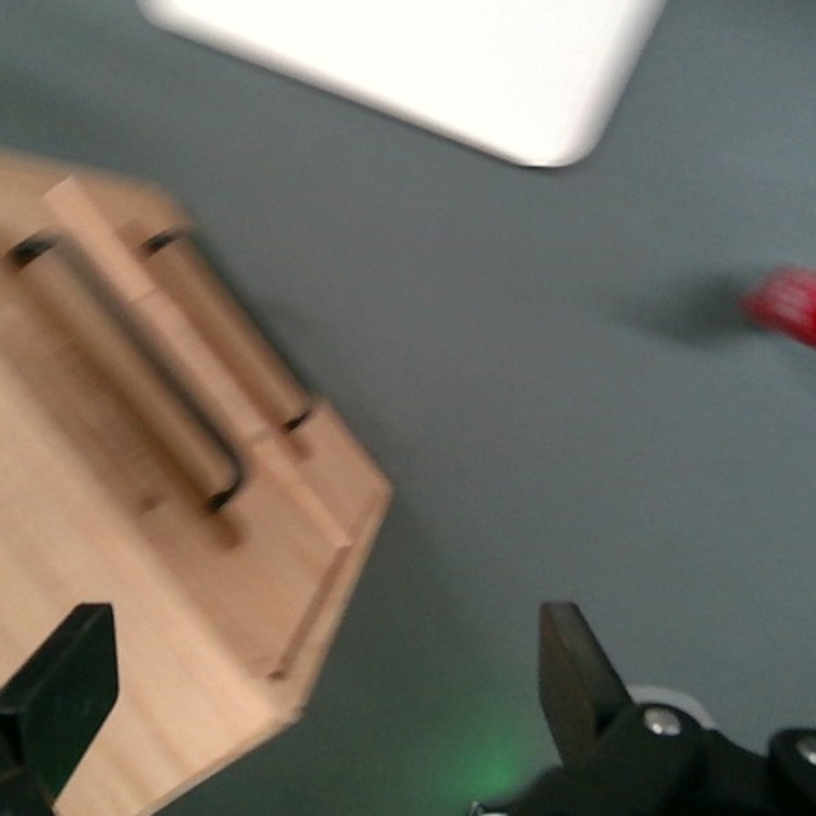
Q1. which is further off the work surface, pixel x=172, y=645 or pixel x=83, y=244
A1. pixel x=172, y=645

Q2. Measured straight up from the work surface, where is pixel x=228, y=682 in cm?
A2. around 33 centimetres

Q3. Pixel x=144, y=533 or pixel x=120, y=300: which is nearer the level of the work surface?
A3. pixel x=120, y=300

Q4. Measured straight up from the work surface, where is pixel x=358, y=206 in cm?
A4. around 0 centimetres

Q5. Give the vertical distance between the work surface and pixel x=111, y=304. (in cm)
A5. around 22 centimetres

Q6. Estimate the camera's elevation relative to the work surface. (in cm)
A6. around 59 centimetres

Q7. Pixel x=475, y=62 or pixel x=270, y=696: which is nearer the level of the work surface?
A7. pixel x=475, y=62

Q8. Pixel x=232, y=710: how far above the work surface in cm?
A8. around 33 centimetres

